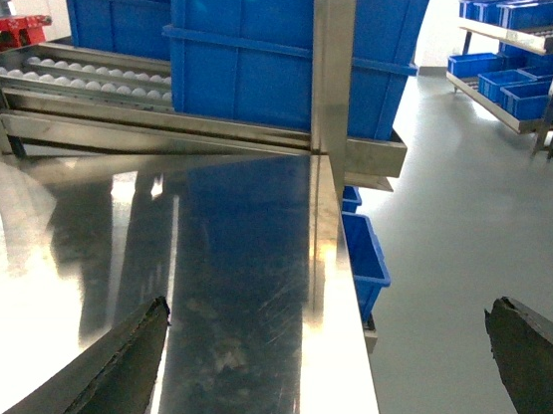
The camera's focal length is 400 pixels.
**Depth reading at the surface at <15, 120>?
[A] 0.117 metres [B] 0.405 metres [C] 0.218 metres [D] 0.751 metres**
D

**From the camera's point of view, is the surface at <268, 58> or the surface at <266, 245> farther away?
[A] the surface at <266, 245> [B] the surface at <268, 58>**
B

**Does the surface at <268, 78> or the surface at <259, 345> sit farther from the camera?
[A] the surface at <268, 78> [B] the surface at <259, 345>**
A

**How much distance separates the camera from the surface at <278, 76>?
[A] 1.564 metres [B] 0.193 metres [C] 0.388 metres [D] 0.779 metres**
D

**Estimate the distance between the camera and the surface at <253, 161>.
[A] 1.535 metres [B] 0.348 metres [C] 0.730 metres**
C

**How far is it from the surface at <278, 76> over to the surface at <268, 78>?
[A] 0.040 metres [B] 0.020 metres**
B

